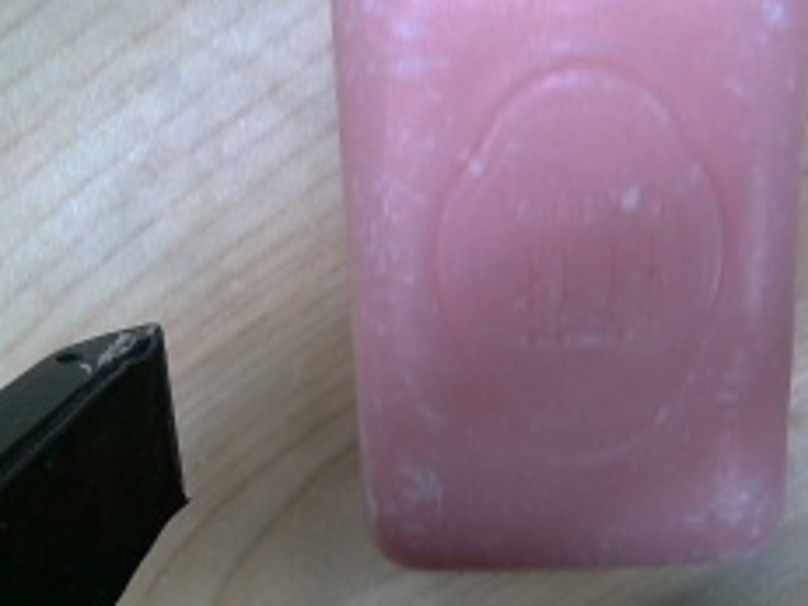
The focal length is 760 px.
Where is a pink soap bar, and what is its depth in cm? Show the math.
Pixel: (571, 243)
Endpoints: (351, 245), (795, 245)
Apparent span = 795 − 351 = 444 px
True span ≈ 4.9 cm
Depth = focal length × true span ÷ apparent span = 760 × 4.9 ÷ 444 = 8.4 cm
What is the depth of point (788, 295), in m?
0.086
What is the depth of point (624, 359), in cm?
8.5
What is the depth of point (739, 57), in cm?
7.9
